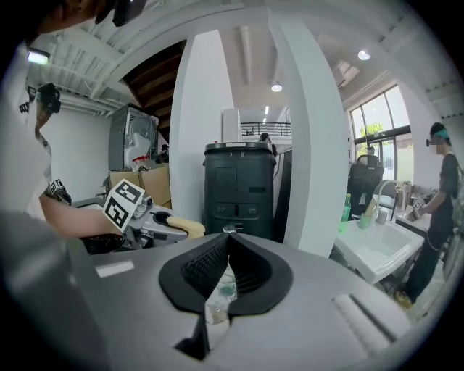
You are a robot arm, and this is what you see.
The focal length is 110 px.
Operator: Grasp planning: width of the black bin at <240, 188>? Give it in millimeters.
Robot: Approx. 522 millimeters
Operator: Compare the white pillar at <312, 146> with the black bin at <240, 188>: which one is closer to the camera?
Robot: The white pillar
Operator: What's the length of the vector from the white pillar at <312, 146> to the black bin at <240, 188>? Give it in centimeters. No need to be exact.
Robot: Approx. 51 centimeters
